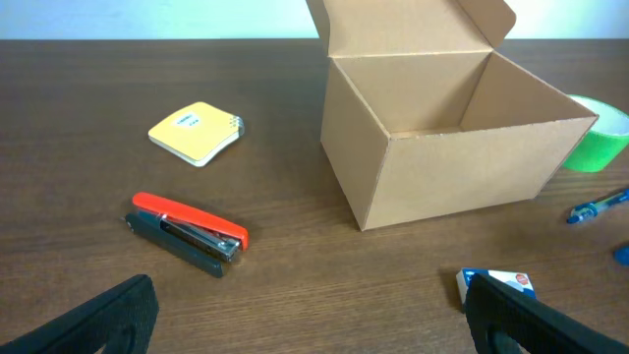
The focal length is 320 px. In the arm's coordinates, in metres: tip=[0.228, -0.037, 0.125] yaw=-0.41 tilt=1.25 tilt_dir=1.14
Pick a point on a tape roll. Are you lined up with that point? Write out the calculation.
Tape roll: at (605, 141)
Spot straight below the gripper: below the picture
Error right in the picture ≈ 0.316 m
Error up in the picture ≈ 0.226 m
Picture right, in the arm's axes = (cos(yaw), sin(yaw)) = (cos(-0.41), sin(-0.41)) = (0.917, -0.399)
Picture up, in the arm's axes = (-sin(yaw), cos(yaw)) = (0.399, 0.917)
Move = error right × picture right + error up × picture up = 0.316 × (0.917, -0.399) + 0.226 × (0.399, 0.917) = (0.380, 0.081) m
Target = tip + move = (0.228, -0.037) + (0.380, 0.081) = (0.608, 0.044) m
Distance to move = √(0.380² + 0.081²) = 0.389 m
Lined up (within 0.02 m)? 0.389 ≥ 0.02, so no
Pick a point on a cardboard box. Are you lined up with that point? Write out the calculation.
Cardboard box: at (446, 150)
Spot straight below the gripper: below the picture
Error right in the picture ≈ 0.103 m
Error up in the picture ≈ 0.142 m
Picture right, in the arm's axes = (cos(yaw), sin(yaw)) = (cos(-0.41), sin(-0.41)) = (0.917, -0.399)
Picture up, in the arm's axes = (-sin(yaw), cos(yaw)) = (0.399, 0.917)
Move = error right × picture right + error up × picture up = 0.103 × (0.917, -0.399) + 0.142 × (0.399, 0.917) = (0.151, 0.089) m
Target = tip + move = (0.228, -0.037) + (0.151, 0.089) = (0.379, 0.052) m
Distance to move = √(0.151² + 0.089²) = 0.175 m
Lined up (within 0.02 m)? 0.175 ≥ 0.02, so no
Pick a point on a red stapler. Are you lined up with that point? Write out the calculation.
Red stapler: at (203, 239)
Spot straight below the gripper: below the picture
Error right in the picture ≈ -0.076 m
Error up in the picture ≈ 0.098 m
Picture right, in the arm's axes = (cos(yaw), sin(yaw)) = (cos(-0.41), sin(-0.41)) = (0.917, -0.399)
Picture up, in the arm's axes = (-sin(yaw), cos(yaw)) = (0.399, 0.917)
Move = error right × picture right + error up × picture up = -0.076 × (0.917, -0.399) + 0.098 × (0.399, 0.917) = (-0.031, 0.120) m
Target = tip + move = (0.228, -0.037) + (-0.031, 0.120) = (0.197, 0.083) m
Distance to move = √((-0.031)² + 0.120²) = 0.124 m
Lined up (within 0.02 m)? 0.124 ≥ 0.02, so no
